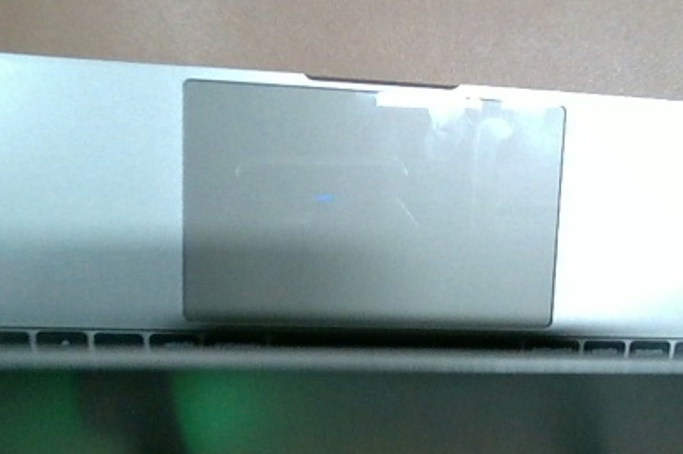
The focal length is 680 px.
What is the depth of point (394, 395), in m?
0.12
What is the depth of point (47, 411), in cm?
11.1
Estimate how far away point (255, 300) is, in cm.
24.0
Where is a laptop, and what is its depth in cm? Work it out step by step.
Location: (108, 204)
Opposite edges: (337, 341), (341, 80)
Span in the image = sqrt((341 - 337)**2 + (341 - 80)**2) = 261 px
Real span ~ 9.3 cm
Depth = focal length * real span / span in the image = 680 * 9.3 / 261 = 24.2 cm
